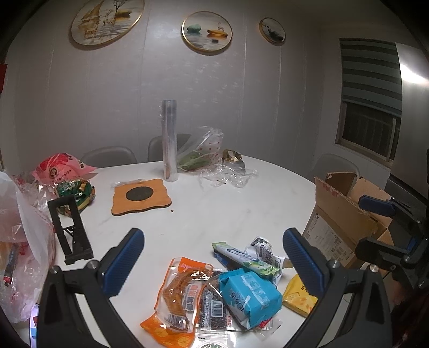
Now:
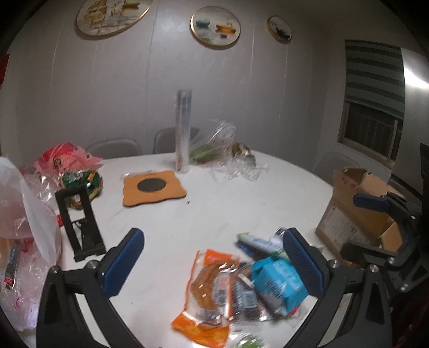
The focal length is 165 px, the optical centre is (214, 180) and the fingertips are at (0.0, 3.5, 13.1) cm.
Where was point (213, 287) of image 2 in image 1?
[183, 294]
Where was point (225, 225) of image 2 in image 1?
[205, 234]
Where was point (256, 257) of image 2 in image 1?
[230, 267]
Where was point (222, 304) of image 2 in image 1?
[190, 311]
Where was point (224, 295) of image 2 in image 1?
[192, 303]
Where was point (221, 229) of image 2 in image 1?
[201, 237]
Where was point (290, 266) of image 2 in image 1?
[260, 278]
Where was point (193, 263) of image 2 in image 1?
[167, 269]
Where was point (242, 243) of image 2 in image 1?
[218, 253]
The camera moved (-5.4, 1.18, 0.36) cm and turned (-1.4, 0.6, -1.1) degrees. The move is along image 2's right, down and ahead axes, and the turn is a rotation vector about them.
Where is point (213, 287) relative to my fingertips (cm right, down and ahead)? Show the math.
In image 1: (183, 294)
Lens distortion: too large to triangulate
Depth ≈ 21.7 cm
Right of the camera ≈ -0.1 cm
Down from the camera ≈ 16.7 cm
Offset = (right, down, depth) − fingertips = (-0.1, 16.7, 21.7) − (0.0, 3.5, 13.1) = (-0.1, 13.2, 8.6) cm
Would the fingertips close on that exact spot? no
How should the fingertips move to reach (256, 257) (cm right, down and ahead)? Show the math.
In image 1: (230, 267)
Lens distortion: too large to triangulate
Depth ≈ 28.0 cm
Right of the camera ≈ 8.1 cm
Down from the camera ≈ 14.6 cm
Offset = (right, down, depth) − fingertips = (8.1, 14.6, 28.0) − (0.0, 3.5, 13.1) = (8.1, 11.1, 14.9) cm
Would the fingertips close on that exact spot? no
